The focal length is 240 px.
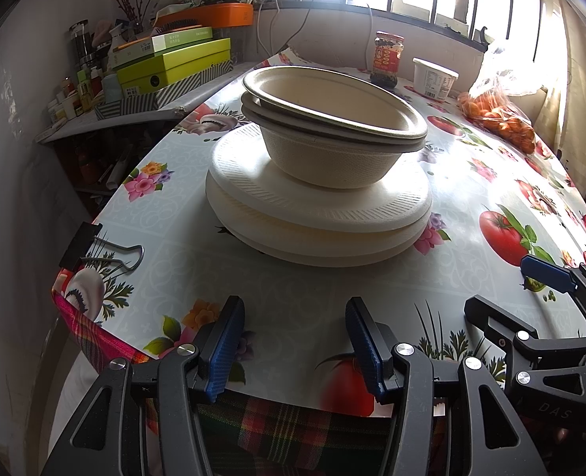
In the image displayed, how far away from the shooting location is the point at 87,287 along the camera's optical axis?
0.422ft

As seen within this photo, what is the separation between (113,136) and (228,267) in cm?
99.9

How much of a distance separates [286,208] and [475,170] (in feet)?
0.87

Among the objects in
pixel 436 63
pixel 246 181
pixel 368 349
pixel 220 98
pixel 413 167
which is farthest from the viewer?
pixel 436 63

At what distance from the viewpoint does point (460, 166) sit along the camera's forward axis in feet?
0.77

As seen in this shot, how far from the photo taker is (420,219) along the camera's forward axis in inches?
5.51

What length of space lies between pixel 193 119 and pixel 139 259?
0.698 ft

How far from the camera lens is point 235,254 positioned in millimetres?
151

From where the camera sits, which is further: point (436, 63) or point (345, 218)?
point (436, 63)

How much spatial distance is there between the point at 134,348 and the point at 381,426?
136mm

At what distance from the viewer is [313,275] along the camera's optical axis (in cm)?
14.2

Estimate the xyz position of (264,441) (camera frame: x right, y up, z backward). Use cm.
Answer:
(-1.3, -9.3, -8.1)

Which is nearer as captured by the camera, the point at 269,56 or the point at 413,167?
the point at 413,167

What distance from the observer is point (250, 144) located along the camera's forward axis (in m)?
0.20

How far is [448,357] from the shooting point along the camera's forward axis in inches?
4.12

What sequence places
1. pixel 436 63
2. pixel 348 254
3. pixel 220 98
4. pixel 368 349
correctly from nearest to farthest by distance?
1. pixel 368 349
2. pixel 348 254
3. pixel 220 98
4. pixel 436 63

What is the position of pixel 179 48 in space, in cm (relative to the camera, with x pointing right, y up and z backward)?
(-24.9, 41.9, -36.7)

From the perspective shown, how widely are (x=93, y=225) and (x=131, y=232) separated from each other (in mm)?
54

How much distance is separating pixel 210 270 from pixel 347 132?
11.0cm

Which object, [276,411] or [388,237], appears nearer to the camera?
[276,411]

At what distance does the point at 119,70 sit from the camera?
32.6 centimetres

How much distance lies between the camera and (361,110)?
18.9cm

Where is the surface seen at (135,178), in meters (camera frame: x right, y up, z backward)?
(-0.159, 0.061, -0.203)
